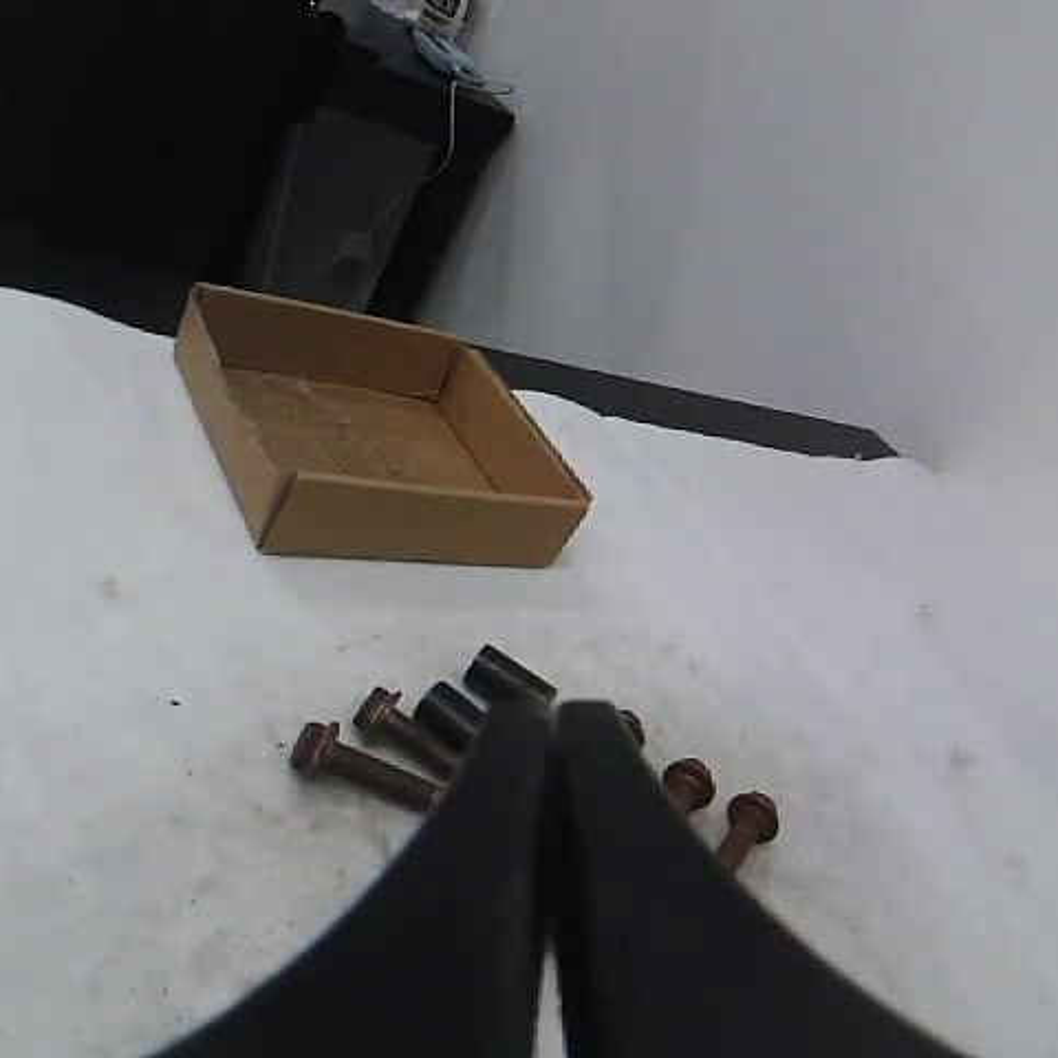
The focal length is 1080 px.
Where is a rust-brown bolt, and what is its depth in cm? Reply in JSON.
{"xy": [382, 721], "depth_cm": 36.6}
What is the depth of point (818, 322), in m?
0.968
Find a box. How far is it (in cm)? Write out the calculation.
Pixel: (366, 439)
Opposite edges: (196, 410), (585, 487)
Size in the image = √((585 - 196)² + (487 - 410)²) = 397 px
Actual size ≈ 18.3 cm
Depth = focal length × actual size / size in the image = 1080 × 18.3 / 397 = 49.8 cm
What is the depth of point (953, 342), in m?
0.860
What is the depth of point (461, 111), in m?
1.415
